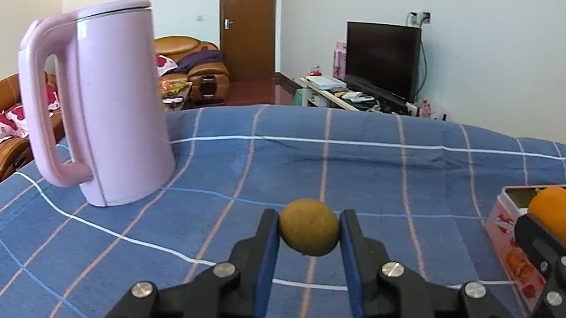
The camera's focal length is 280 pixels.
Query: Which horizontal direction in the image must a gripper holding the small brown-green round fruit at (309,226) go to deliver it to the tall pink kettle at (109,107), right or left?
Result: left
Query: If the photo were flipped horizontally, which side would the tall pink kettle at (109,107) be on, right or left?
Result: right
